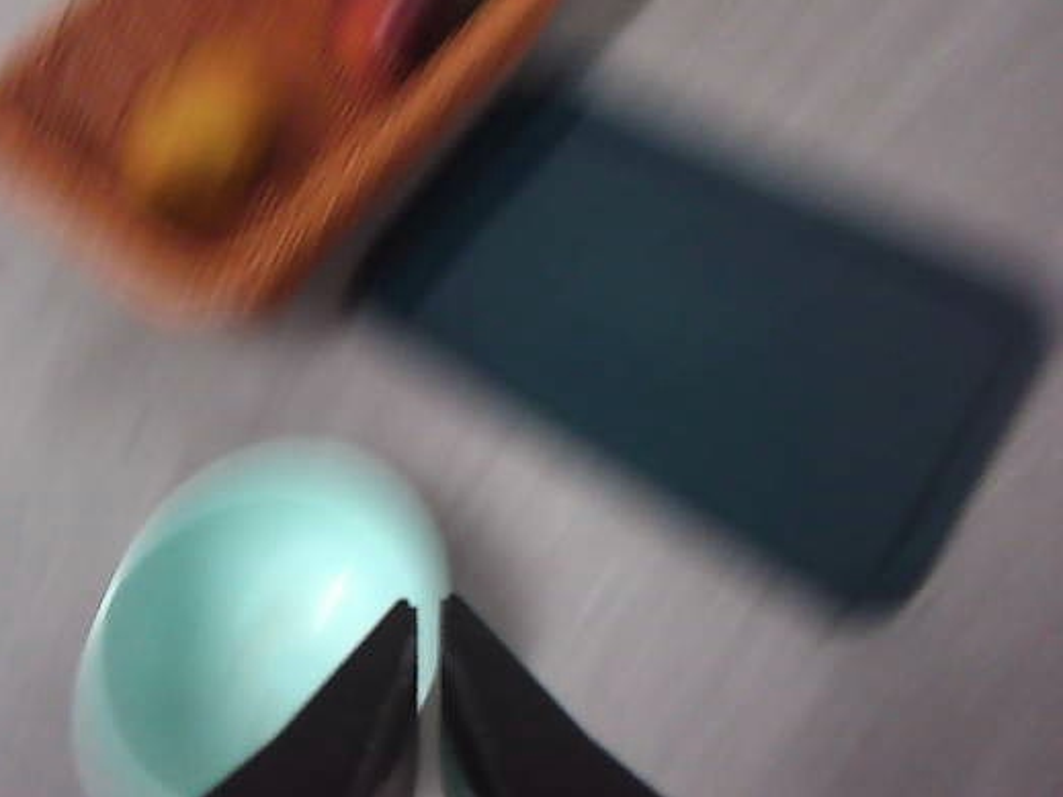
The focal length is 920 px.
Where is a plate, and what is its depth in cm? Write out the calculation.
Location: (715, 349)
Opposite edges: (453, 152), (976, 482)
Size in the image = √((976 − 453)² + (482 − 152)²) = 618 px
Actual size ≈ 27.1 cm
Distance from the camera = focal length × actual size / size in the image = 920 × 27.1 / 618 = 40.3 cm
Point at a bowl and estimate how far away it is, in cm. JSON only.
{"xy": [252, 615], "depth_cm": 36.6}
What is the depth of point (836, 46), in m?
0.46
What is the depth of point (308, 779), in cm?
7.9
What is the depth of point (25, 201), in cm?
49.4
